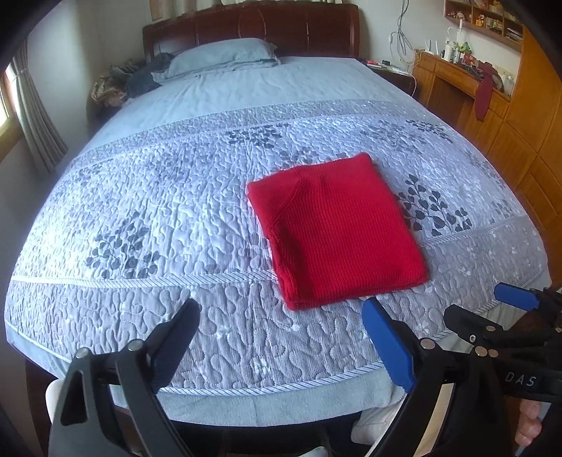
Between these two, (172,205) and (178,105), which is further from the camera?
(178,105)

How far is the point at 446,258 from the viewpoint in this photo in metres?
0.28

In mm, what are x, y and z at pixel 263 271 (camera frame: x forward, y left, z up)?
(300, 23, -45)

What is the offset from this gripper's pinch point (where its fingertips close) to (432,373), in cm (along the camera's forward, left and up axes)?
(-7.7, -5.7, -1.6)

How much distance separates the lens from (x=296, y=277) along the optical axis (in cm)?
25.5

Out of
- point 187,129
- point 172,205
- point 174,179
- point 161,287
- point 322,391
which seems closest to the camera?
point 322,391

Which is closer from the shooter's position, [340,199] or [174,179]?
[340,199]

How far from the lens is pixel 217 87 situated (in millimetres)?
857

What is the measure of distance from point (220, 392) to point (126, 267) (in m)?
0.26

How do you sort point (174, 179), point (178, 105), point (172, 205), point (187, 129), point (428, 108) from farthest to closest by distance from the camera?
point (428, 108) > point (178, 105) > point (187, 129) > point (174, 179) > point (172, 205)

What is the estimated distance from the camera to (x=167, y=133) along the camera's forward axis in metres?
0.60

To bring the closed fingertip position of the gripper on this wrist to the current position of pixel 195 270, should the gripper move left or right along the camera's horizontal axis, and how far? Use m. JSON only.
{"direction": "left", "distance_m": 0.125}

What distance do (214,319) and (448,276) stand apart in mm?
359

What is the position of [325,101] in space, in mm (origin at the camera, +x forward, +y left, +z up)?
(672, -168, 516)

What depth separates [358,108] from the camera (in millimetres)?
620

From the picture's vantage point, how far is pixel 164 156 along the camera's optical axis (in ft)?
1.71

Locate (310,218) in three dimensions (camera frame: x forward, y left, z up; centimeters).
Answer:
(30.3, -4.3, 2.9)

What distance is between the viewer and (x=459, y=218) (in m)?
0.33

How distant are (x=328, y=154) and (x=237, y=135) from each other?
0.28m

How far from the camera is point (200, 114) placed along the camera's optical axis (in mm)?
679

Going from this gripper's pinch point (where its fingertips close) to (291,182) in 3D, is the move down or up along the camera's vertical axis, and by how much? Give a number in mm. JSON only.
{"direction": "up", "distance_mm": 130}

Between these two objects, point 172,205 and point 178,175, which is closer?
point 172,205

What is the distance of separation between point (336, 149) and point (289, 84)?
1.986 ft

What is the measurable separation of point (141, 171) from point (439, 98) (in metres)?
2.46

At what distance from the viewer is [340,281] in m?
0.26

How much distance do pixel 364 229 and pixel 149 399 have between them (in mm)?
298

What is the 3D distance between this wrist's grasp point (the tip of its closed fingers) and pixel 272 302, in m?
0.15
